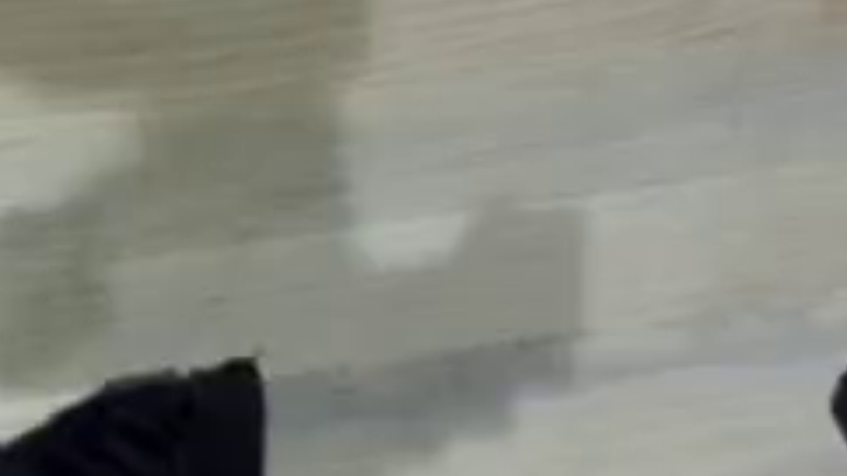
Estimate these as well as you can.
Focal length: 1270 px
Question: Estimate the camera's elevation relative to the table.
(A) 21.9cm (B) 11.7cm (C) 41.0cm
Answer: (C) 41.0cm

